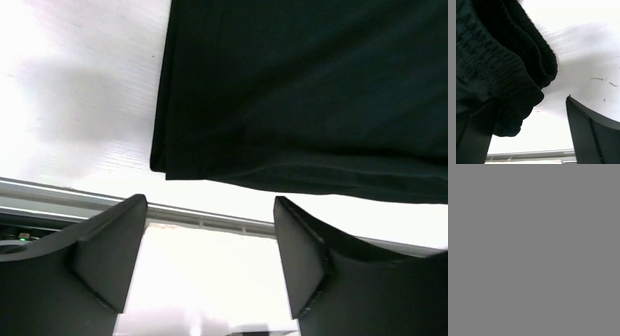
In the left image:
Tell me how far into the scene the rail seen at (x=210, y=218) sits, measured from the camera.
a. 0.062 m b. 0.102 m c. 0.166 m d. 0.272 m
d

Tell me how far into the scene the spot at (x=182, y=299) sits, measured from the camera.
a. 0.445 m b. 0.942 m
a

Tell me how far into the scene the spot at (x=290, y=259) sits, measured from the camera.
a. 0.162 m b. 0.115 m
b

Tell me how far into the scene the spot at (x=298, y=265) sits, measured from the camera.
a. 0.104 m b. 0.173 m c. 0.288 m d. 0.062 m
a

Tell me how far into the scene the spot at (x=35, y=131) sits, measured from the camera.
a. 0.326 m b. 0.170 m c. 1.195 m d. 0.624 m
b

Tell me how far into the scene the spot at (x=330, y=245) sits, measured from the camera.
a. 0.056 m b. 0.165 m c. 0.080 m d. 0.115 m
c

